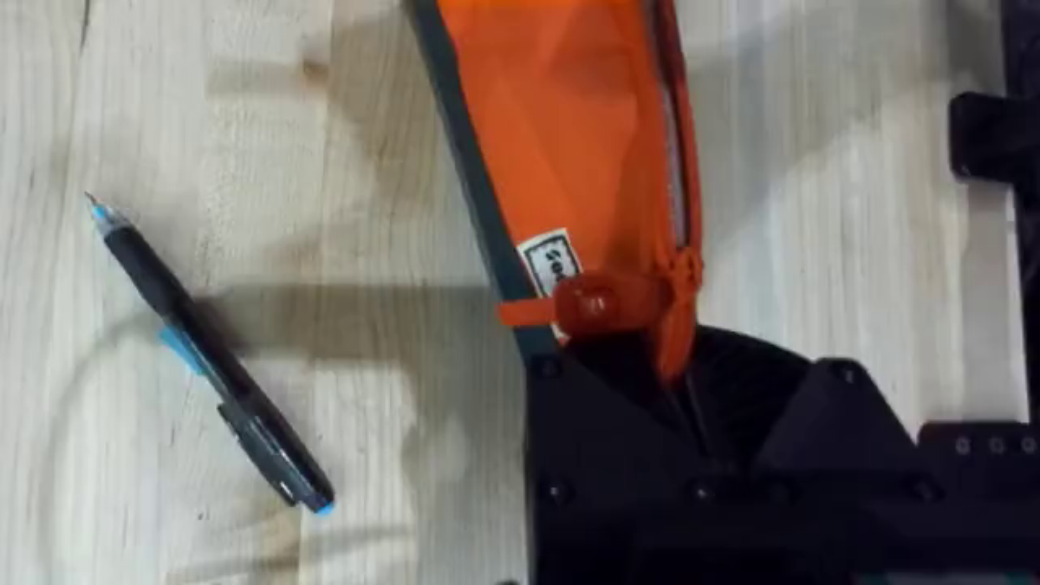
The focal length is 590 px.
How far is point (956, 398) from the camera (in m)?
0.300
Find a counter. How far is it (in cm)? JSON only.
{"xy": [197, 244], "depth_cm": 23.1}
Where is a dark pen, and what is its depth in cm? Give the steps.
Location: (213, 366)
Edges: (87, 193), (322, 513)
Size in the image = sqrt((322 - 87)**2 + (513 - 193)**2) = 397 px
Physical size ~ 15.0 cm
Distance = focal length * physical size / size in the image = 590 * 15.0 / 397 = 22.3 cm
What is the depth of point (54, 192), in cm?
22.2
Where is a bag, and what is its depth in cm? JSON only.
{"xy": [569, 114], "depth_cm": 18.9}
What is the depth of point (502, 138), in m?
0.201
